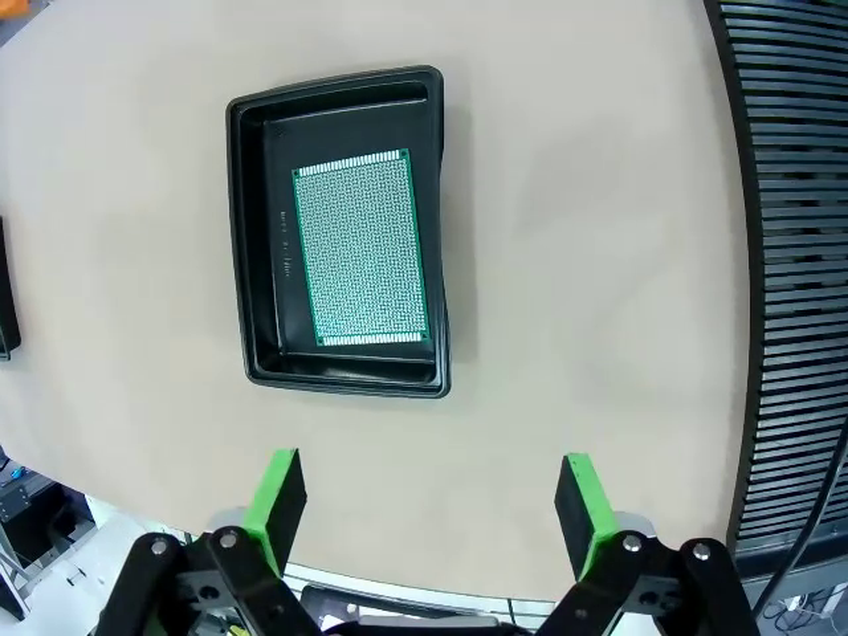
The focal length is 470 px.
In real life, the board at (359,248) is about 12 cm long.
